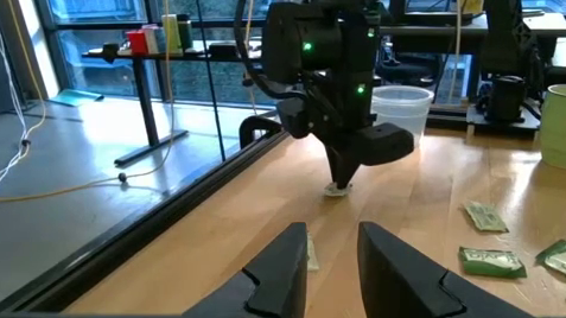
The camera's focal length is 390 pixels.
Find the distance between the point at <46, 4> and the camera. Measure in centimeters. The point at <46, 4> sits about 429.1 centimeters away.
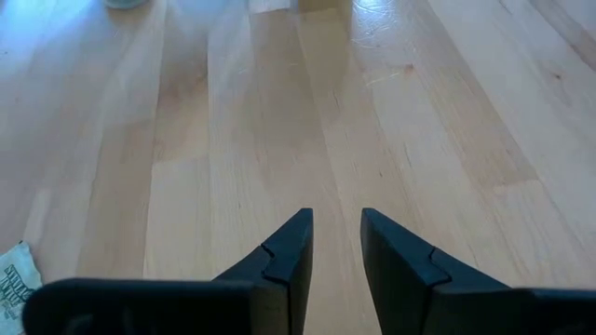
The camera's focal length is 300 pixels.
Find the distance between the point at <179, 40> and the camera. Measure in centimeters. The point at <179, 40> sits about 31.7 centimeters away.
